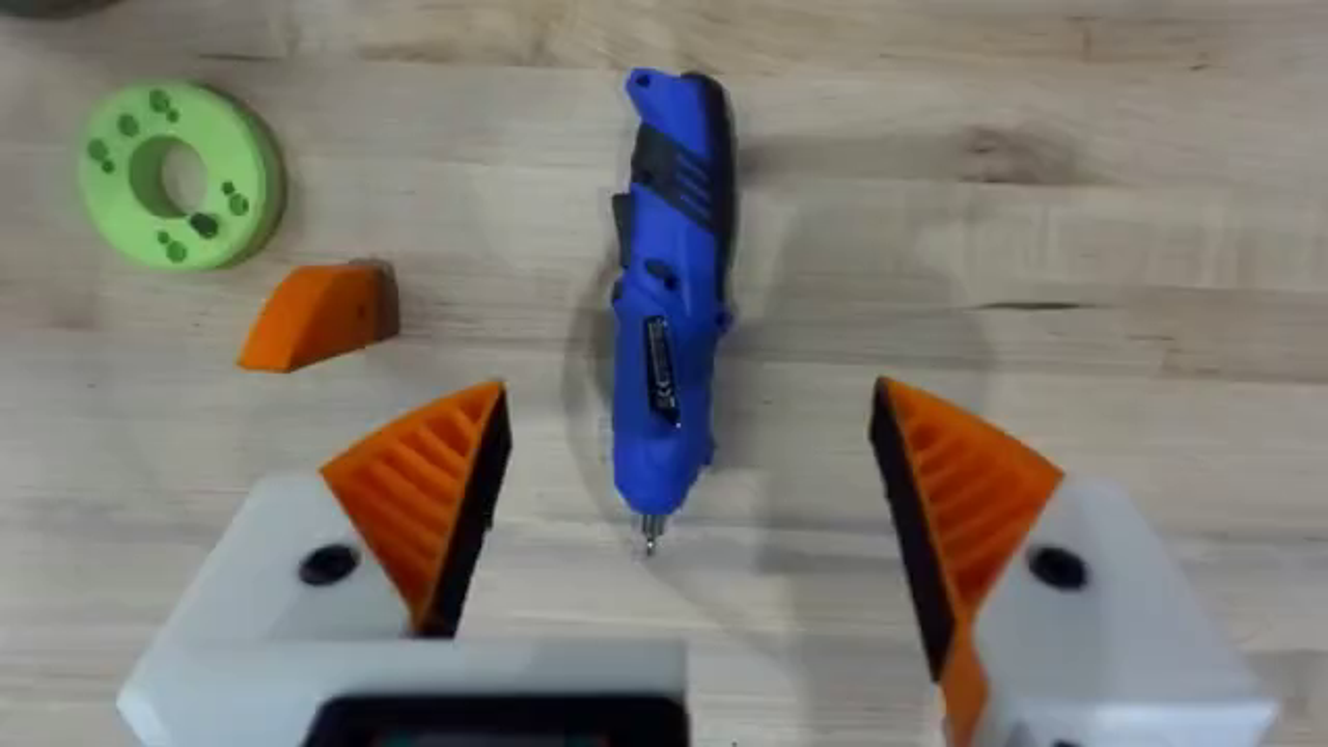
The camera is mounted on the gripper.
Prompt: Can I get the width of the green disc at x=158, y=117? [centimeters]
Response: 9.1 cm.

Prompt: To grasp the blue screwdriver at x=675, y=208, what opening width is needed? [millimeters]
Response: 52 mm.

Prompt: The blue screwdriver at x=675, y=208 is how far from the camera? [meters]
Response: 0.333 m.

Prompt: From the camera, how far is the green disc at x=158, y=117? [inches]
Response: 13.8 in.

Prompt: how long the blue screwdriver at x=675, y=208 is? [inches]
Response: 7.7 in.

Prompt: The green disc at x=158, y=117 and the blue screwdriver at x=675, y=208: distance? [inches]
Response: 9.6 in.

